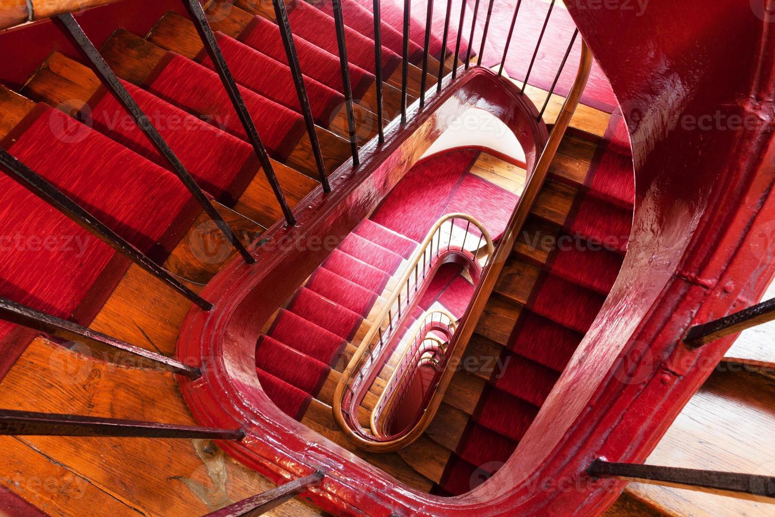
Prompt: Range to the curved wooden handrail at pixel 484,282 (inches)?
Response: 103.2in

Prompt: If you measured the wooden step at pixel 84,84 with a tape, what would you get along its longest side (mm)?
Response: 1104mm

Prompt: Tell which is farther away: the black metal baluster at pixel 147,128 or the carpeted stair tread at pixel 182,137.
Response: The carpeted stair tread

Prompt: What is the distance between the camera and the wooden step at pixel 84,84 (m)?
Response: 2.048m

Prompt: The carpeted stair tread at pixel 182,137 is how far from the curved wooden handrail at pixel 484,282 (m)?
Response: 1.502m

